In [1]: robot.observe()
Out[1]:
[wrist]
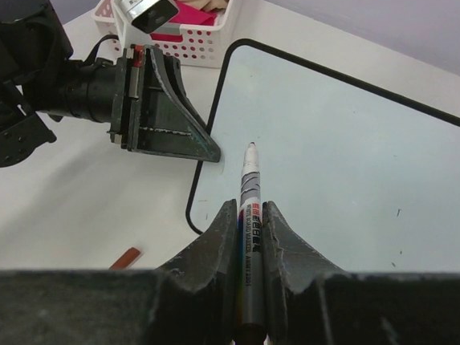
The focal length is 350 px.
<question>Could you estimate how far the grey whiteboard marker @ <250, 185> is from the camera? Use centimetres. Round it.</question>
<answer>17 centimeters.</answer>
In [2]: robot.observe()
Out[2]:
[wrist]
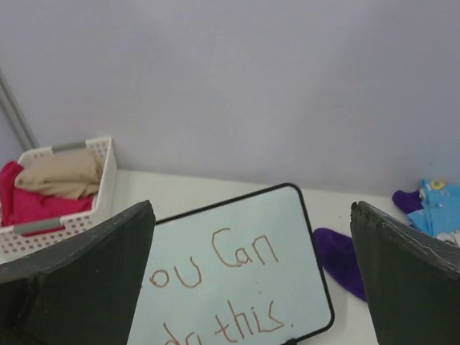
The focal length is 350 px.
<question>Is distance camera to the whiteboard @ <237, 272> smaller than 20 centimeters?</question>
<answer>no</answer>
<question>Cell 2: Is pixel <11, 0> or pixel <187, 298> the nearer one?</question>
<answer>pixel <187, 298></answer>
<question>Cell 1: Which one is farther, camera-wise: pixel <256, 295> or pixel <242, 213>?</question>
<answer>Pixel <242, 213>, I'd say.</answer>
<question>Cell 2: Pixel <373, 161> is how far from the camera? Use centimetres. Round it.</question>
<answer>I'd say 70 centimeters.</answer>
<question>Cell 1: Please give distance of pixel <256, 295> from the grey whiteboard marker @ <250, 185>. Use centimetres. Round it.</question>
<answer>That's roughly 7 centimeters.</answer>
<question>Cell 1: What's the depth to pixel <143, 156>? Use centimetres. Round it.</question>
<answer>The depth is 48 centimeters.</answer>
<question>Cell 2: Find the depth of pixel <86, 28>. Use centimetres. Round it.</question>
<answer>Roughly 71 centimeters.</answer>
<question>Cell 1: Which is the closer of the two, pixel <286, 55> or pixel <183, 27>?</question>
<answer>Pixel <286, 55> is nearer.</answer>
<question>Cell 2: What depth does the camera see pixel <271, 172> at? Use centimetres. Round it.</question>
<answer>Around 78 centimeters.</answer>
